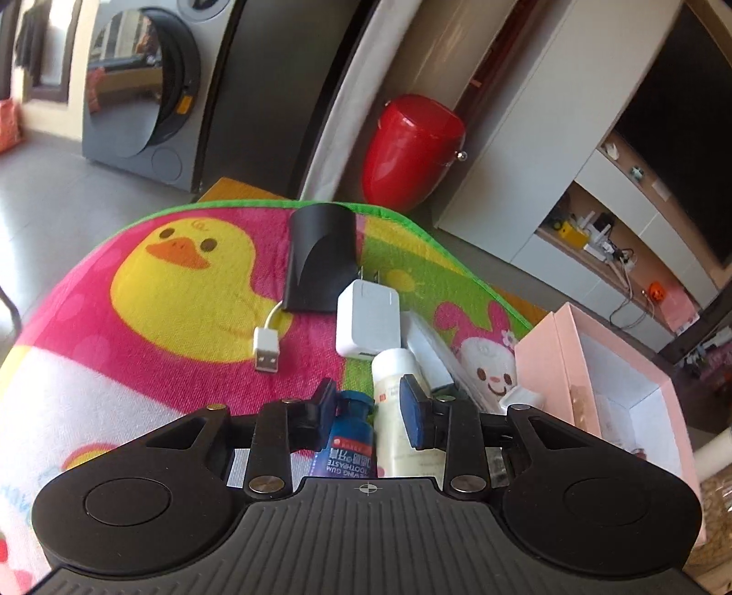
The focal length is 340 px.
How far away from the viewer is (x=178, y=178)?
3.296ft

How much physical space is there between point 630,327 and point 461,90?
1866 mm

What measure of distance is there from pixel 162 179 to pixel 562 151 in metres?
1.597

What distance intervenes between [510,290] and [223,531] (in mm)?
1603

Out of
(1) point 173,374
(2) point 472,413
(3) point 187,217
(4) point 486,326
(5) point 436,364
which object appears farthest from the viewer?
(4) point 486,326

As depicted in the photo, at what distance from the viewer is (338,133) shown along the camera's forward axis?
2.919ft

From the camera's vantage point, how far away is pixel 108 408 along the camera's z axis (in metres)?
0.121

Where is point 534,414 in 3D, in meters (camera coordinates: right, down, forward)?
(0.048, 0.032, 0.086)

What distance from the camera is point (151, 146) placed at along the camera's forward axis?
911mm

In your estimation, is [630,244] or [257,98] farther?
[630,244]

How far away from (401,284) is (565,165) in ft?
4.637

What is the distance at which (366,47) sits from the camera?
2.335 feet

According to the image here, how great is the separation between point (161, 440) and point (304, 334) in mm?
137

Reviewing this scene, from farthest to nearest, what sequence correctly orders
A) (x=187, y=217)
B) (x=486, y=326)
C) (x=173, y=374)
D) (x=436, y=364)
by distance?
(x=486, y=326)
(x=187, y=217)
(x=436, y=364)
(x=173, y=374)

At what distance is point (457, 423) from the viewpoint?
87mm

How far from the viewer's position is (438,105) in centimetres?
91.0

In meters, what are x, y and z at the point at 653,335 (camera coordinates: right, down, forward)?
(2.056, 0.239, 1.812)

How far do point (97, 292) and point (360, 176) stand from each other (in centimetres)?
99.3

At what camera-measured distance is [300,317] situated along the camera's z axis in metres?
0.212

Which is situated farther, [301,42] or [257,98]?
[257,98]

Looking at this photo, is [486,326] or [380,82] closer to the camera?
[486,326]

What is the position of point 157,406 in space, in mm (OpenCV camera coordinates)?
(-99, 50, 135)

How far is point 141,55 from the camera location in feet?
2.074
